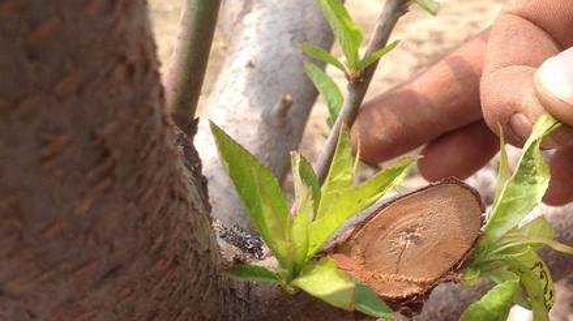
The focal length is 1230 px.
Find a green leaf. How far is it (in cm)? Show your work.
Pixel: (257, 195)
Edges: (212, 122), (291, 265)
Size in the image = √((291 − 212)² + (265 − 122)²) = 163 px
Real size ≈ 3.3 cm
Depth = focal length × real size ÷ size in the image = 1230 × 3.3 ÷ 163 = 24.9 cm
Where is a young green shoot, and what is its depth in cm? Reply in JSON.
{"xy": [513, 252], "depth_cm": 26.3}
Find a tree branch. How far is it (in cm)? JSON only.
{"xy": [452, 298], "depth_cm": 36.3}
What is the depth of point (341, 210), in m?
0.247
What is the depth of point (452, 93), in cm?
40.7
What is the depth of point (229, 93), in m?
0.432
